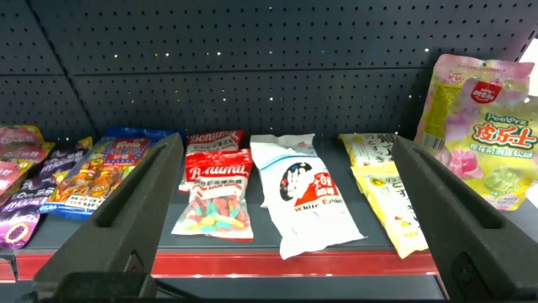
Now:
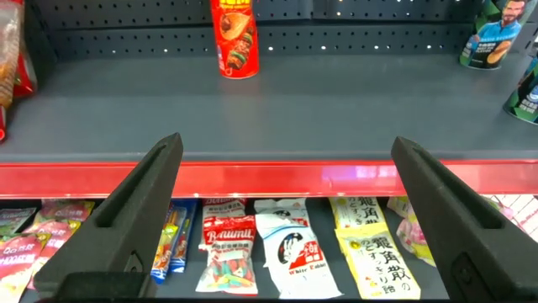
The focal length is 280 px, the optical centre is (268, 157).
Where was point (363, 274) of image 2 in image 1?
[391, 214]
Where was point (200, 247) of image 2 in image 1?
[181, 187]
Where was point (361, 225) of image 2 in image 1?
[383, 163]
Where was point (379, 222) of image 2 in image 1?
hidden
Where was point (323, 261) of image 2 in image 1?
[338, 197]
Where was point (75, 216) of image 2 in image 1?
[28, 157]
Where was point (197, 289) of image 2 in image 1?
[173, 232]
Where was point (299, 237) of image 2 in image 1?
[307, 167]
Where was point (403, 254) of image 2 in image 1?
hidden
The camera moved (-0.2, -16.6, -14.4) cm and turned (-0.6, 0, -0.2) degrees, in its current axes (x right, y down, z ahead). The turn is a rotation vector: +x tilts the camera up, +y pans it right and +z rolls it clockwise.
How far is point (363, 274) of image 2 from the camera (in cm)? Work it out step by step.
In image 1: (391, 214)
Lens distortion: small
Without the rotation = (391, 214) rotated by (0.6, 0, 0.2) degrees = (391, 211)
Disparity in y = 211 − 274 = -63 px
Pixels from centre = 211 − 157 = 54 px
Depth = (focal length × move down − pixels from centre × move ahead) / disparity = (280 × (-16.6) − 54 × (-14.4)) / (-63) = (-4648 − (-777.6)) / (-63) = -3870.4 / (-63) = 61.4 cm
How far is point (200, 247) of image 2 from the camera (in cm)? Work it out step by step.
In image 1: (181, 187)
Lens distortion: small
Without the rotation = (181, 187) rotated by (0.6, 0, 0.2) degrees = (181, 184)
Disparity in y = 184 − 247 = -63 px
Pixels from centre = 184 − 157 = 27 px
Depth = (focal length × move down − pixels from centre × move ahead) / disparity = (280 × (-16.6) − 27 × (-14.4)) / (-63) = (-4648 − (-388.8)) / (-63) = -4259.2 / (-63) = 67.6 cm
